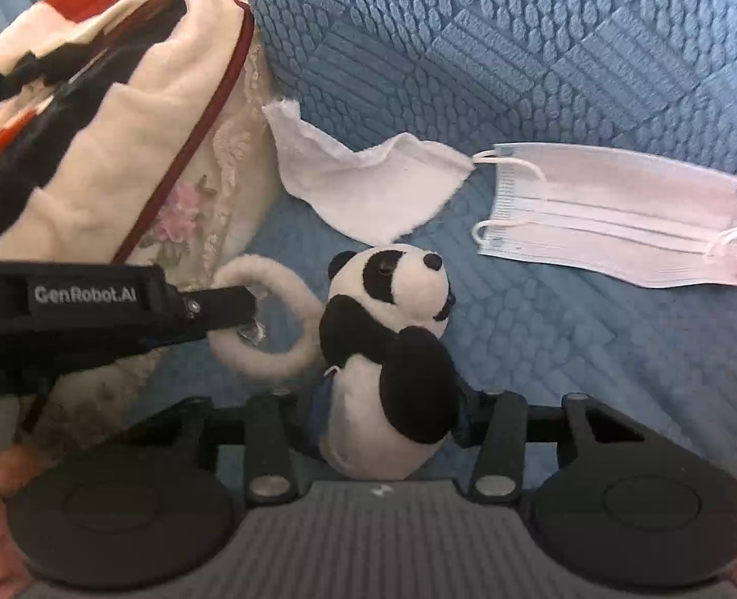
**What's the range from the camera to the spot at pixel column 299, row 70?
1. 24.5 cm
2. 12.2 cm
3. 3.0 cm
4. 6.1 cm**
1. 24.5 cm

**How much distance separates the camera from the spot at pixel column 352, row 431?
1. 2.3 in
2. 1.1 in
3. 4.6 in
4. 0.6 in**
3. 4.6 in

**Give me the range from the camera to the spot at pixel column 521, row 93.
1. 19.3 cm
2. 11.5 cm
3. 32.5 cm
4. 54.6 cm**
1. 19.3 cm

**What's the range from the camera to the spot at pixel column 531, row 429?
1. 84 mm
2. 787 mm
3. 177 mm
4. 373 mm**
1. 84 mm

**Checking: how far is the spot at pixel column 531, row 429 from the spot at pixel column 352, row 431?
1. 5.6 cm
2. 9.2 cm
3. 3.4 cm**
1. 5.6 cm

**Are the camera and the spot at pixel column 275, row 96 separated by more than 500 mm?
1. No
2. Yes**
1. No

